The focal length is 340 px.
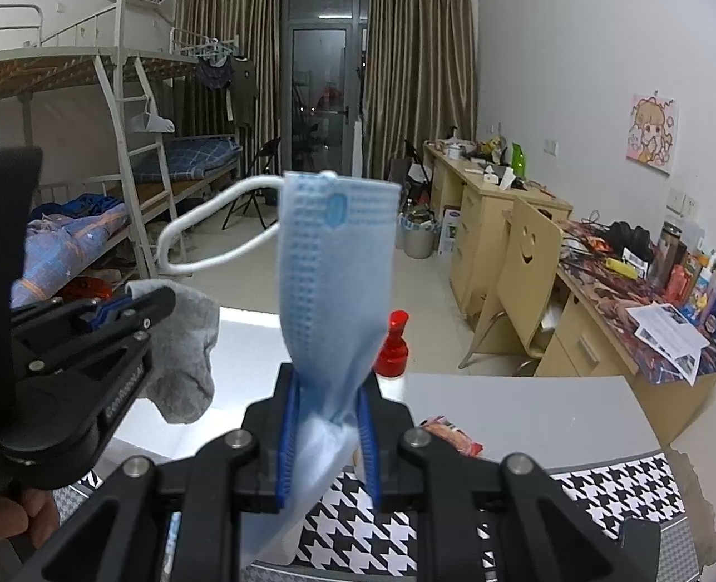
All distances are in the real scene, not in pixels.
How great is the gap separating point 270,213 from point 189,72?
5.494 feet

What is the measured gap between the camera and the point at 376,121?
3242mm

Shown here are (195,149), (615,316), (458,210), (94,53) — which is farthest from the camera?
(195,149)

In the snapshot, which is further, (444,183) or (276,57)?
(276,57)

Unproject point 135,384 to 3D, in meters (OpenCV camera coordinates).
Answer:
(-0.087, 0.038, 0.110)

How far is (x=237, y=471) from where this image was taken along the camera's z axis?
2.70 inches

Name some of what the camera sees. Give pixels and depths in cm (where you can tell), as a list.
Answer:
- blue face mask (333, 262): 8.4 cm
- box (247, 334): 29.3 cm
- houndstooth cloth (605, 496)

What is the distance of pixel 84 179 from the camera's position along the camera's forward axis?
151.0cm

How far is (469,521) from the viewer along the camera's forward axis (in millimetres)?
54

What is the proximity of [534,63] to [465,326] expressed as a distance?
190.5cm

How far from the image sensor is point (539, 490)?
2.31 inches

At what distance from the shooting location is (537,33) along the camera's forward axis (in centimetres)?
161.7

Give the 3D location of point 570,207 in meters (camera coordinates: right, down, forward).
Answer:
(1.181, -0.448, 1.576)

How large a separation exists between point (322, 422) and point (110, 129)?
337.3cm

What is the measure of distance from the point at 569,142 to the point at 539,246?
112.5 cm

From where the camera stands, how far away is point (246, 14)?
2580 mm

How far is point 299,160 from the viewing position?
3.671m

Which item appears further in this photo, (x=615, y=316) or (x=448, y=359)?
(x=448, y=359)
